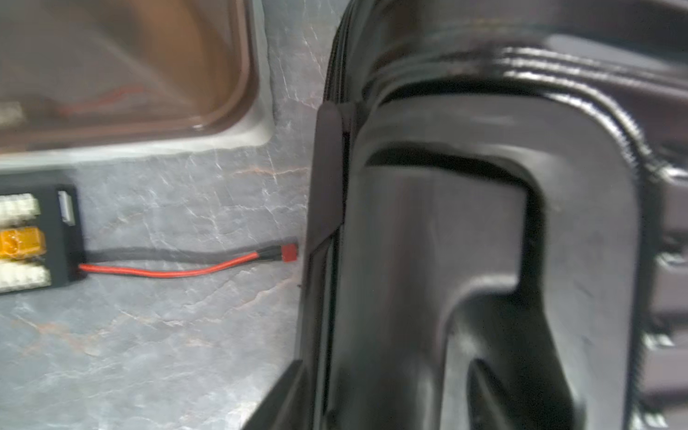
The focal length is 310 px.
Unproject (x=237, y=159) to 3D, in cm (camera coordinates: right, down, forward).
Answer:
(-8.3, -4.2, 26.2)

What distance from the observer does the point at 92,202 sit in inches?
10.02

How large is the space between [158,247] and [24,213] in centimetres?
7.8

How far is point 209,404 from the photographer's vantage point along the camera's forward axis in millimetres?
273

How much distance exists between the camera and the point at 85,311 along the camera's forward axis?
0.260 meters

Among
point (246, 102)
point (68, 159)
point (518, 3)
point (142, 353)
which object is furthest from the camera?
point (142, 353)

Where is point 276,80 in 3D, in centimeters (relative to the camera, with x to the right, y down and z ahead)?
(-5.3, -10.4, 26.1)

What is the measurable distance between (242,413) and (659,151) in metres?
0.312

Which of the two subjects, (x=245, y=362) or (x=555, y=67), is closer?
(x=555, y=67)

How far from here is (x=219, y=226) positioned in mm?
264

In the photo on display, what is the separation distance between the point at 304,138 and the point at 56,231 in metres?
0.177

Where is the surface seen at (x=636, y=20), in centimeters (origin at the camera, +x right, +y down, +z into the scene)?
(6.4, -4.0, 5.9)

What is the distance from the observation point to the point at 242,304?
0.887ft

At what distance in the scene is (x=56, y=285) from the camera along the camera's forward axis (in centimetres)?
24.2

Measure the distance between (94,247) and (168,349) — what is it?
0.090 m

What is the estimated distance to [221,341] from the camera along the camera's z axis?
271 millimetres

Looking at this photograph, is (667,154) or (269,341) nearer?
(667,154)

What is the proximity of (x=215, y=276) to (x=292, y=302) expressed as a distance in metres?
0.064

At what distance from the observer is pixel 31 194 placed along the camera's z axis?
236mm

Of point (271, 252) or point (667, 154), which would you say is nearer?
point (667, 154)

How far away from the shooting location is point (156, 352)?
26.6 cm

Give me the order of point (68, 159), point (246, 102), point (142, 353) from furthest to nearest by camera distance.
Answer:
point (142, 353), point (68, 159), point (246, 102)

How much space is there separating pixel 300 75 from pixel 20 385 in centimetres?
29.7
